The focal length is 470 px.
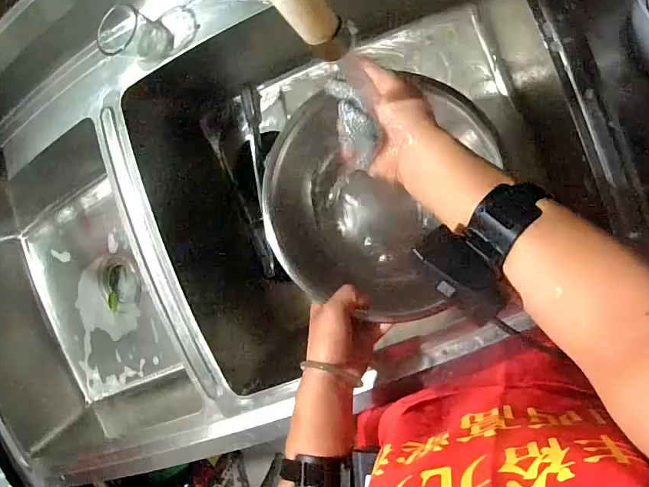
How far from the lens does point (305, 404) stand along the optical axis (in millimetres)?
421

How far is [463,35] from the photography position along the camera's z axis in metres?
0.691

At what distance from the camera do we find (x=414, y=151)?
1.130 feet

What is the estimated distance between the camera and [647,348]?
0.222 m

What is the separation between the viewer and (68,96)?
0.582 m

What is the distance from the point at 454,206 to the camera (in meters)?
0.324

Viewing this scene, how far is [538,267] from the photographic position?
0.280 metres

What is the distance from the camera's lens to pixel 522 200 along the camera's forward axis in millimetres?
298

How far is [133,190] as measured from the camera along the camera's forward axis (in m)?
0.566
